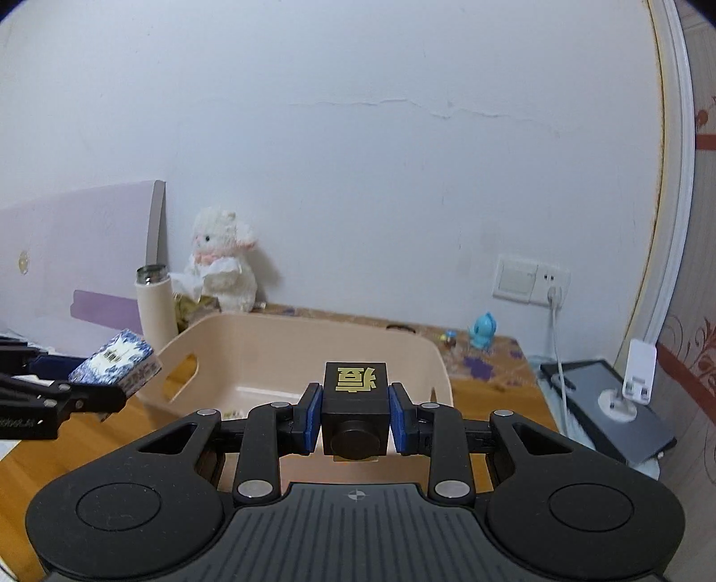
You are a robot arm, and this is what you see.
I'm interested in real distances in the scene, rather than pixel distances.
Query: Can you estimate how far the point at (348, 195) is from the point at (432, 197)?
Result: Looks like 16.7 centimeters.
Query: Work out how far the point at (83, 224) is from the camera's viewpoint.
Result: 67.4 centimeters or so.
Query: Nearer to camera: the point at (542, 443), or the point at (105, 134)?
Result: The point at (542, 443) is the nearer one.
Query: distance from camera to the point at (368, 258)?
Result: Its depth is about 68.4 centimeters.
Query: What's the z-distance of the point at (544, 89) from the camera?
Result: The depth is 47.8 centimeters.
